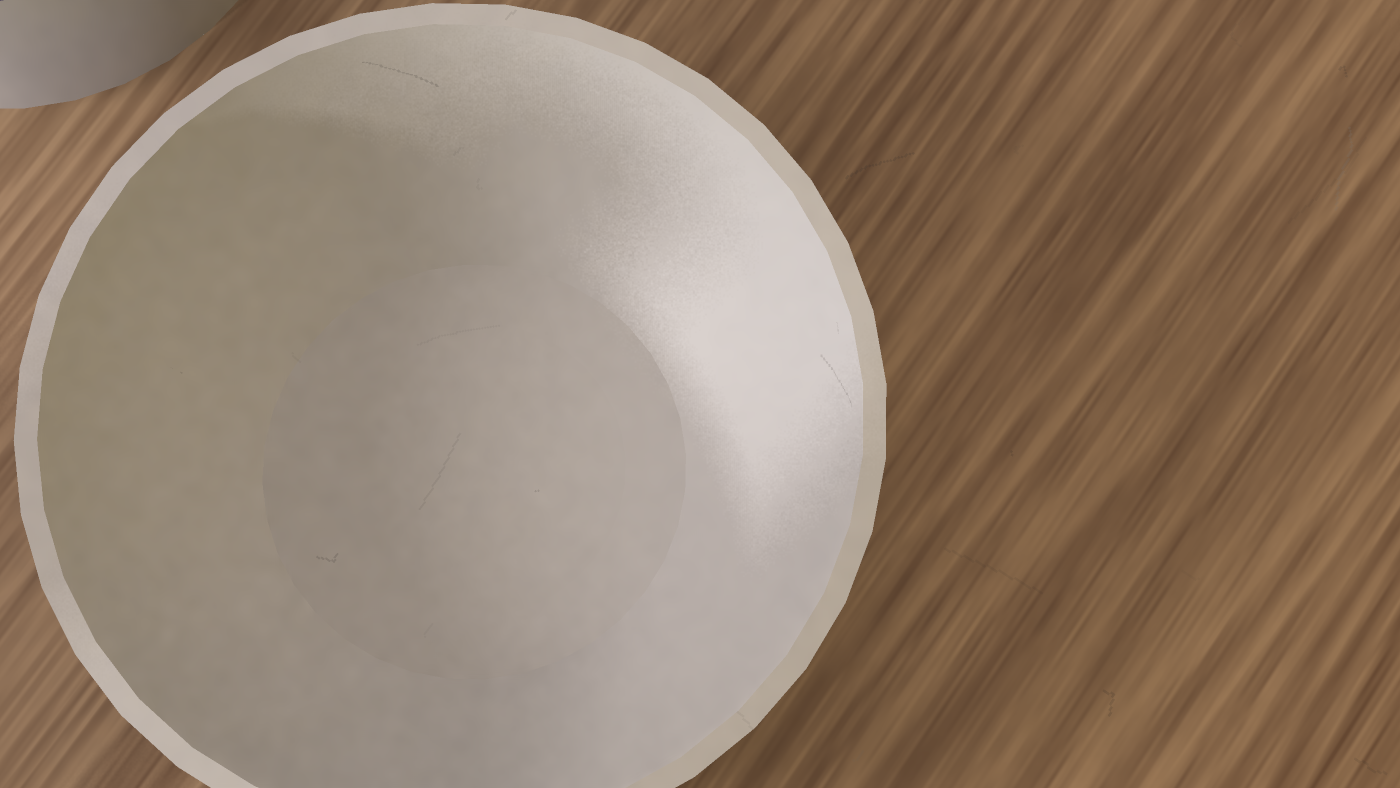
From pixel (232, 186) to the bowl at (451, 414) it is 4.5 centimeters.
The distance from the camera to pixel (870, 204) is 38.6 centimeters.
Pixel (232, 186) is at a depth of 36.2 centimeters.
The camera's distance to the bowl at (451, 414) comes out to 37.4 centimeters.
Pixel (1309, 746) sits 36.7 centimeters from the camera.
A string stretched from pixel (130, 618) to pixel (231, 281) would measure 5.2 centimeters.
